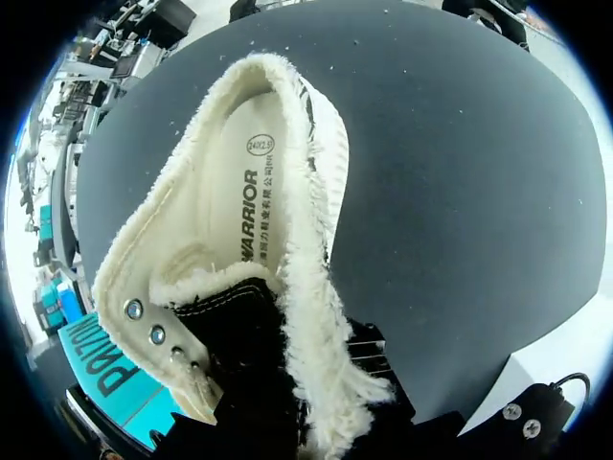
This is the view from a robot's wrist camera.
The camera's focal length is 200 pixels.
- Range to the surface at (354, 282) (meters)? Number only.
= 0.127
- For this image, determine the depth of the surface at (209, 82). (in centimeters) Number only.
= 12.2
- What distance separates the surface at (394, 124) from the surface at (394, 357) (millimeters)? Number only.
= 170
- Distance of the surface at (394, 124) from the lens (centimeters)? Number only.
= 10.6
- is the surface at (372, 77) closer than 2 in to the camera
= no
